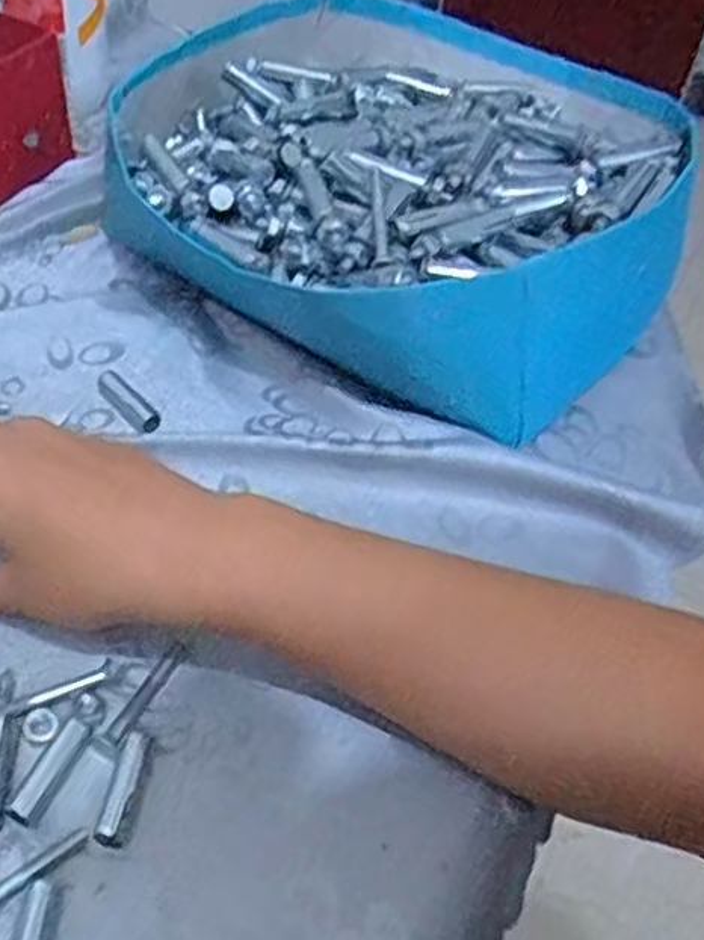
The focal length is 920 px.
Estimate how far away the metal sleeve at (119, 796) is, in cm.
31.8
